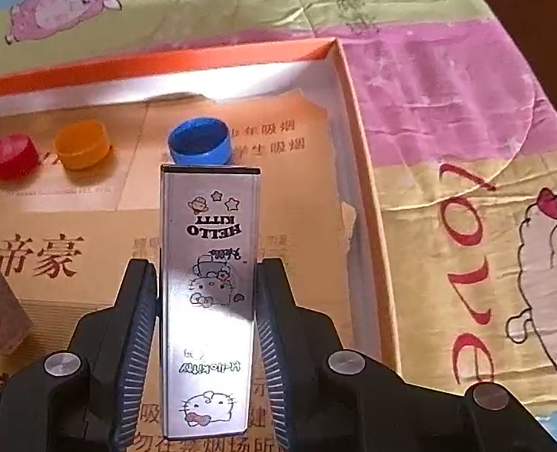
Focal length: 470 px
Please report how much more distance separates the camera from the surface at (x=391, y=12) than from the surface at (x=184, y=318).
[A] 195 mm
[B] 120 mm

[A]

Of the surface at (x=295, y=110) and the surface at (x=39, y=396), which is a longer way from the camera?
[A] the surface at (x=295, y=110)
[B] the surface at (x=39, y=396)

[A]

Depth-wise, how much farther is the surface at (x=465, y=31) than the surface at (x=447, y=242)?
[A] 92 mm
[B] 161 mm

[A]

Distance of the surface at (x=439, y=429) from the lens?
[A] 72 mm
[B] 172 mm
[C] 111 mm

[A]

Determine the distance from the surface at (x=295, y=110) to the surface at (x=465, y=31).
[A] 151 mm
[B] 104 mm

[A]

